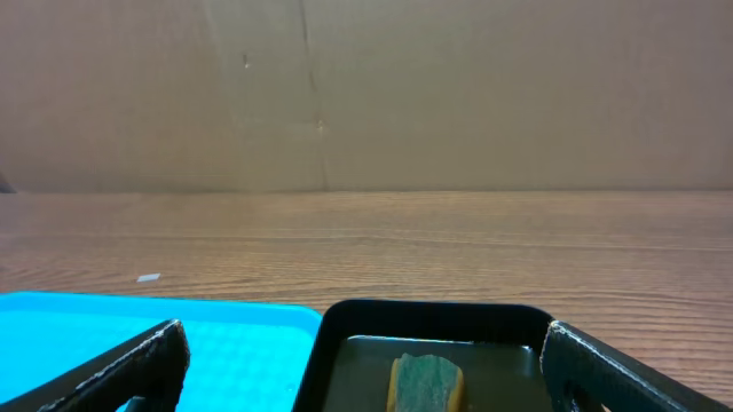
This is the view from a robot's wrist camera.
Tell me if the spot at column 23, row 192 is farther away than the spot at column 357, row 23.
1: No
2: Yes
2
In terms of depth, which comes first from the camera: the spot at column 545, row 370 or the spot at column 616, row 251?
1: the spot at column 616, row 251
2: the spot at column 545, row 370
2
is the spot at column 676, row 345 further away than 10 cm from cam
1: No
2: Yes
2
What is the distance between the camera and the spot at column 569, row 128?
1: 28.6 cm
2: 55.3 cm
2
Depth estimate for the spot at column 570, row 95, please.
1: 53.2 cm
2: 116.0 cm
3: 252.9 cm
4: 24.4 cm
1
